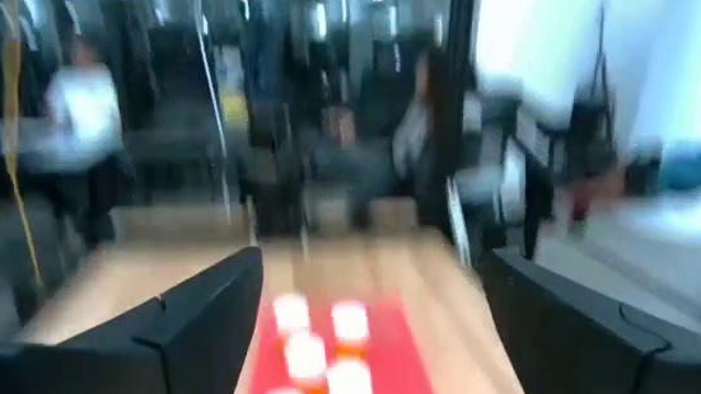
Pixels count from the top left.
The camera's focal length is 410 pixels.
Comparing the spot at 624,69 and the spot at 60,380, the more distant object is the spot at 624,69.
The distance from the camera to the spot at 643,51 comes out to 1.92m.
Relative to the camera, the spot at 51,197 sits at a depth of 1.96m.
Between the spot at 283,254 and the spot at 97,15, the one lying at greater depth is the spot at 97,15.
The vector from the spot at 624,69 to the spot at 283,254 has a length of 1.93m.
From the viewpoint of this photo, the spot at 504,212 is 1.00m away.
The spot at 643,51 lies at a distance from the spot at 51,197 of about 2.90m.
